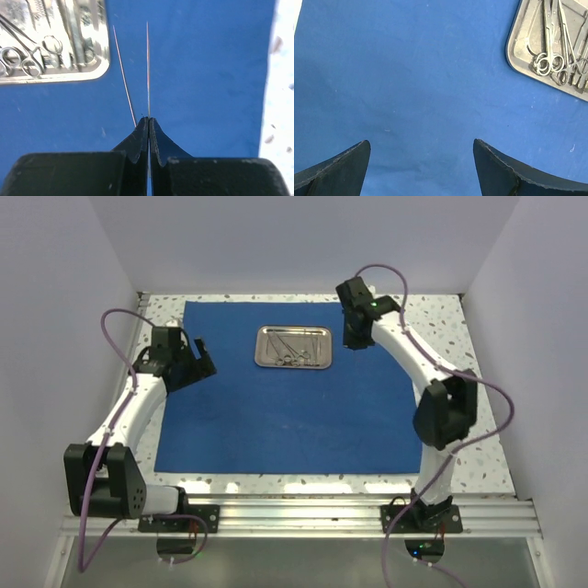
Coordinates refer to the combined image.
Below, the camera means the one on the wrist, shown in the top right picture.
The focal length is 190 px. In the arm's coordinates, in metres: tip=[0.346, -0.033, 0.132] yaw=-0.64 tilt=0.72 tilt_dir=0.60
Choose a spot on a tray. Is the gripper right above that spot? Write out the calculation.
Tray: pixel (518, 50)
Going straight down, the gripper lands at: (401, 114)
Gap right in the image ≈ 0.179 m
Gap up in the image ≈ 0.092 m
Image right, in the arm's axes = (cos(yaw), sin(yaw)) = (cos(-0.64), sin(-0.64)) = (0.802, -0.597)
Image up, in the arm's axes = (-sin(yaw), cos(yaw)) = (0.597, 0.802)
Move = gap right · image right + gap up · image up = 0.179 · (0.802, -0.597) + 0.092 · (0.597, 0.802) = (0.198, -0.033) m
Goal = tip + move = (0.346, -0.033) + (0.198, -0.033) = (0.544, -0.066) m
Length of the move = √(0.198² + (-0.033)²) = 0.201 m
Lined up (within 0.02 m)? 0.201 ≥ 0.02, so no
